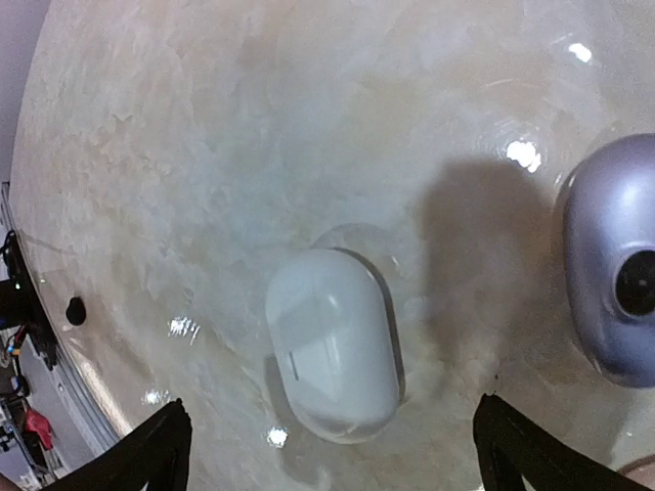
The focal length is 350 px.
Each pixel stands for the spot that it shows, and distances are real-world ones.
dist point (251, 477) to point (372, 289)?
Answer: about 14.4 centimetres
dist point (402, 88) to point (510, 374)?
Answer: about 9.7 centimetres
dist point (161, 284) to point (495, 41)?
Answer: about 18.3 centimetres
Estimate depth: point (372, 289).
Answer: about 10.1 centimetres
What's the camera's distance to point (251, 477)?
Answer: about 16.3 centimetres
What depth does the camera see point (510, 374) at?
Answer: about 9.5 centimetres
